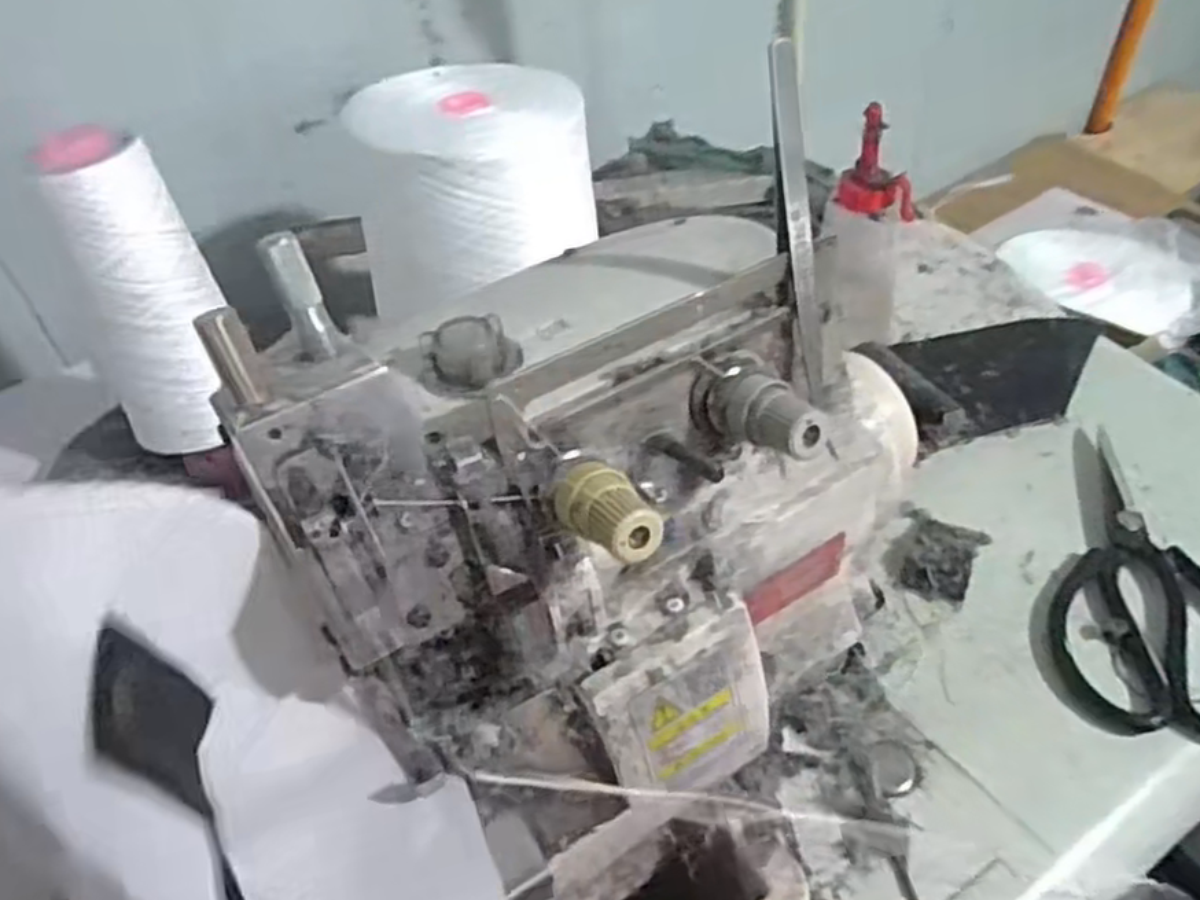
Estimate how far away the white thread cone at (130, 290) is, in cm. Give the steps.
Opposite edges: (86, 125), (204, 452)
Physical span ≈ 17.4 cm
Span in pixels = √((204 - 86)² + (452 - 125)²) = 348 px
Focal length ≈ 930 px
Distance = focal length × physical span / span in pixels = 930 × 17.4 / 348 = 46.5 cm
